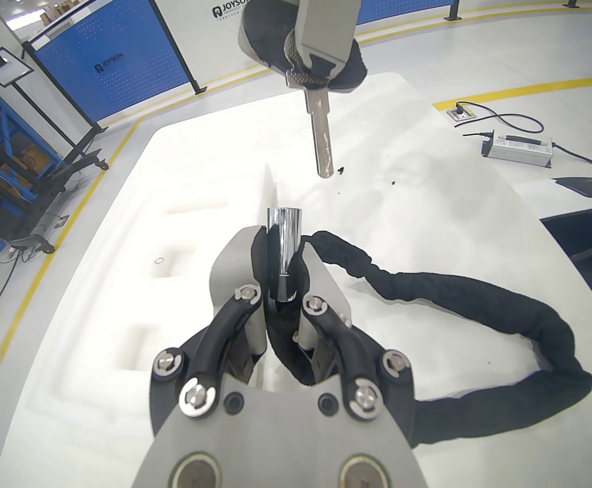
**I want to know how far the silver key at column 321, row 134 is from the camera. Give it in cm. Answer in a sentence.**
Judging by eye, the silver key at column 321, row 134 is 9.1cm from the camera.

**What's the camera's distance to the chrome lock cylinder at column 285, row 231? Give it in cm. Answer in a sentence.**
The range from the camera to the chrome lock cylinder at column 285, row 231 is 11.5cm.

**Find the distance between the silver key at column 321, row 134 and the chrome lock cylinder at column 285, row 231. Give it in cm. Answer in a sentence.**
The vector from the silver key at column 321, row 134 to the chrome lock cylinder at column 285, row 231 has a length of 4.7cm.

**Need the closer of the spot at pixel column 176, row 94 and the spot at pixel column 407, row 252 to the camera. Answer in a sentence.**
For the spot at pixel column 176, row 94 versus the spot at pixel column 407, row 252, closer to the camera is the spot at pixel column 407, row 252.

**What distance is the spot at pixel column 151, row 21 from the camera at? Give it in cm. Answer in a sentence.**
In this image, the depth of the spot at pixel column 151, row 21 is roughly 204.7cm.

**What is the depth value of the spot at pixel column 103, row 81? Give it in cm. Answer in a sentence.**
The spot at pixel column 103, row 81 is at a depth of 244.8cm.

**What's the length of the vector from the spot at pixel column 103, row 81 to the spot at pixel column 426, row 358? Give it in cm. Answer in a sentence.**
A string stretched from the spot at pixel column 103, row 81 to the spot at pixel column 426, row 358 would measure 384.0cm.

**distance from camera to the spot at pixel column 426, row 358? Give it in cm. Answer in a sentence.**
In camera coordinates, the spot at pixel column 426, row 358 has a depth of 16.9cm.

